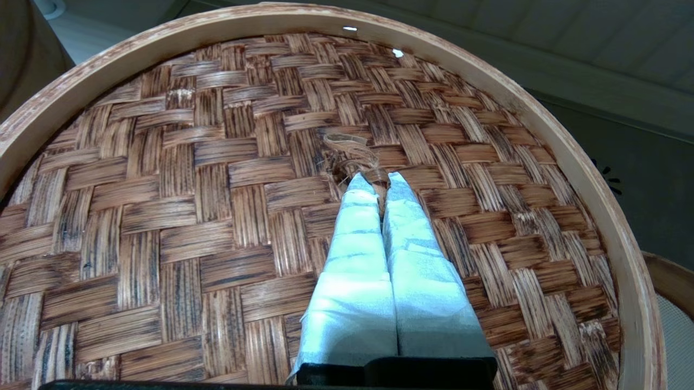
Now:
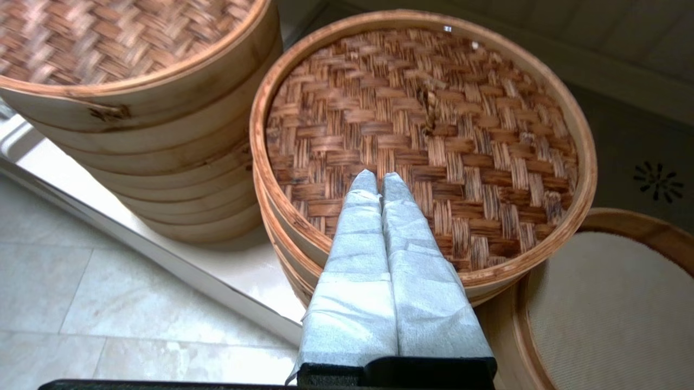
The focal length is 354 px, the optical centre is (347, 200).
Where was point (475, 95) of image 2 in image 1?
[422, 149]
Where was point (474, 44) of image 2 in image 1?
[396, 51]
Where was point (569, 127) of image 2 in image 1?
[571, 180]
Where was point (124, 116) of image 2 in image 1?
out of view
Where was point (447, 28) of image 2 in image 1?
[349, 28]
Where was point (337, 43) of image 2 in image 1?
[153, 70]
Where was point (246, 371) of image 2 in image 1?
out of view
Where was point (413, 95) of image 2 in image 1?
[310, 167]
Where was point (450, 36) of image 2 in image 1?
[358, 41]
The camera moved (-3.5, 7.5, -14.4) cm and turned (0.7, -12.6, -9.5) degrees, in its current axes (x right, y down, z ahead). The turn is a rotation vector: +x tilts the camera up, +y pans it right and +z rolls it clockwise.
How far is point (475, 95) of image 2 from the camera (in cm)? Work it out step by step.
In image 1: (422, 149)
Lens distortion: small
Corrected for the turn = (422, 149) rotated by (-0.7, 12.6, 9.5) degrees = (516, 170)
Parallax in y = 170 − 95 = 75 px
Pixels from centre = 170 − 200 = -30 px
Depth = (focal length × move down − pixels from centre × move ahead) / parallax = (354 × 7.5 − (-30) × (-14.4)) / 75 = (2655 − 432) / 75 = 2223 / 75 = 29.6 cm
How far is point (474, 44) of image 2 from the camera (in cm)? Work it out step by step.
In image 1: (396, 51)
Lens distortion: small
Corrected for the turn = (396, 51) rotated by (-0.7, 12.6, 9.5) degrees = (504, 64)
Parallax in x = 504 − 474 = 30 px
Pixels from centre = 504 − 347 = 157 px
Depth = (focal length × move right − pixels from centre × move ahead) / parallax = (354 × (-3.5) − 157 × (-14.4)) / 30 = (-1239 − (-2260.8)) / 30 = 1021.8 / 30 = 34.1 cm
